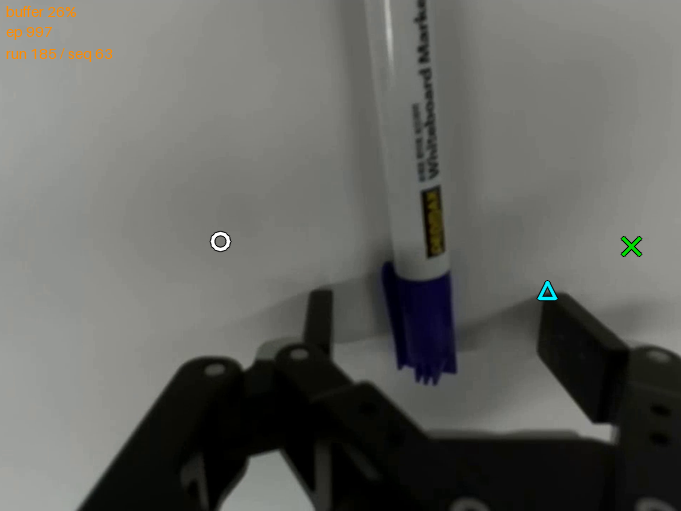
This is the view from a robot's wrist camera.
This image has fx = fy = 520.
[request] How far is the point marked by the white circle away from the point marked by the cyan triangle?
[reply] 10.1cm
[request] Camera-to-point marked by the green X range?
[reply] 15.5cm
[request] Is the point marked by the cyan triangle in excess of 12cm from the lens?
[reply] yes
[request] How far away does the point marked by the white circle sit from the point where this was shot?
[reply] 15.5cm
